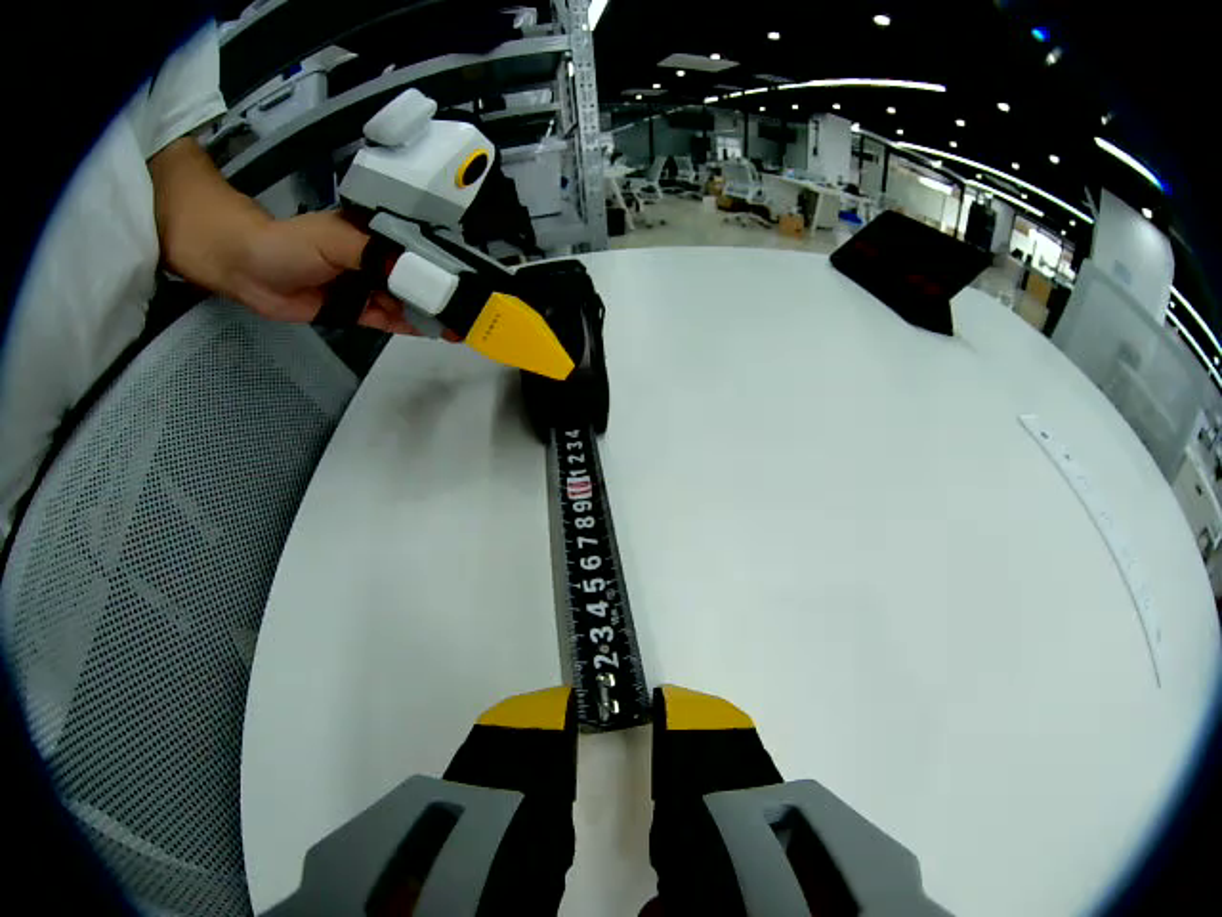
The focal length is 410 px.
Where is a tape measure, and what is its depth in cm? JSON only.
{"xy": [596, 616], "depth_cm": 13.1}
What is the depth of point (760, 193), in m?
3.223
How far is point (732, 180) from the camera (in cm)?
335.6
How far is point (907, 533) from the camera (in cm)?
15.6
